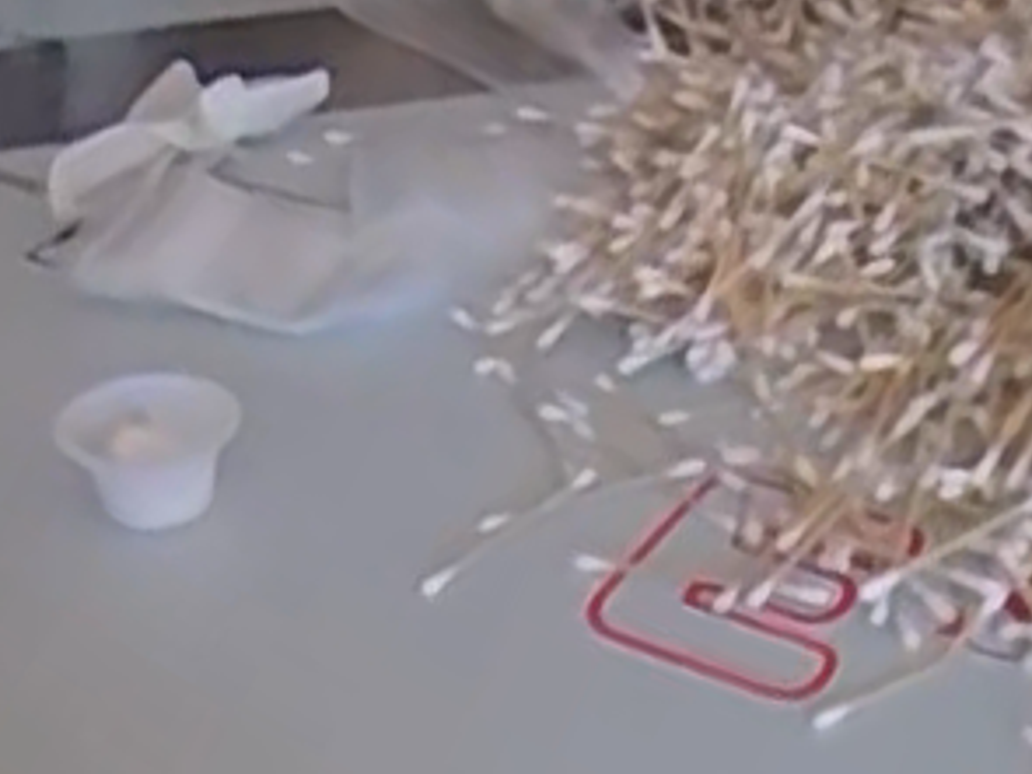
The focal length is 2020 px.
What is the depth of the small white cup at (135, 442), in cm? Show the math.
Endpoints: (52, 430), (238, 430)
Real size ~ 5.7 cm
Size in the image = 238 - 52 = 186 px
Depth = focal length * real size / size in the image = 2020 * 5.7 / 186 = 61.9 cm
